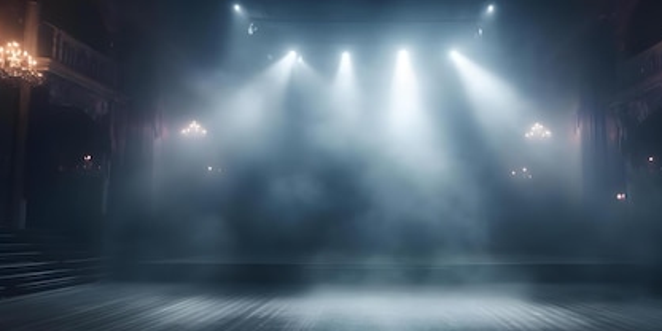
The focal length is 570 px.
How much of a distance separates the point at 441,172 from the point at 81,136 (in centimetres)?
1056

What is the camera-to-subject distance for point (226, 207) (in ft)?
60.5

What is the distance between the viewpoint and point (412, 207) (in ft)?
58.7

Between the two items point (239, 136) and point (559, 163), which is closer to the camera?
point (559, 163)

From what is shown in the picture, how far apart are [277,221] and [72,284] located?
839 centimetres

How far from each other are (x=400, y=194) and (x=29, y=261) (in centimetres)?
1112

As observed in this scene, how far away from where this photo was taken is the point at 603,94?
13.6 m

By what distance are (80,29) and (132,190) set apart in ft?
14.1

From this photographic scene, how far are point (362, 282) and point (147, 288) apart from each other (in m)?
3.86

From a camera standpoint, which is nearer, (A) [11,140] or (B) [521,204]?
(A) [11,140]

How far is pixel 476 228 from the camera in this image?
17.1 meters

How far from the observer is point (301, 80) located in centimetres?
1972

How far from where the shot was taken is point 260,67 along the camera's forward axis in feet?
62.4

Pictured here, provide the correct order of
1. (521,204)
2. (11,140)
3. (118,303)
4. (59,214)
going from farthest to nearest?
(521,204), (59,214), (11,140), (118,303)

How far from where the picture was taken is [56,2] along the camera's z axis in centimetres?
1403

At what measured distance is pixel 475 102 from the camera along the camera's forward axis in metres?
18.8

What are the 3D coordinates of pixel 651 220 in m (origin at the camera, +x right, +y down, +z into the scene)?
(7.13, 1.22, 12.25)

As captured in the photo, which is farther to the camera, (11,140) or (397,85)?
(397,85)

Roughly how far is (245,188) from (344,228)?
3.45 meters

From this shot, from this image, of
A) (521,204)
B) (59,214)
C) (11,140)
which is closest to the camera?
(11,140)

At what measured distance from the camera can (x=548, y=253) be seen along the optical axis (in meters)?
14.3

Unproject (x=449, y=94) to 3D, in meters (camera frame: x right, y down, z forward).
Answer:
(4.06, -2.42, 19.12)

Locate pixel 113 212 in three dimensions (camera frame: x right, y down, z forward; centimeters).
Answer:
(-530, 114, 1441)
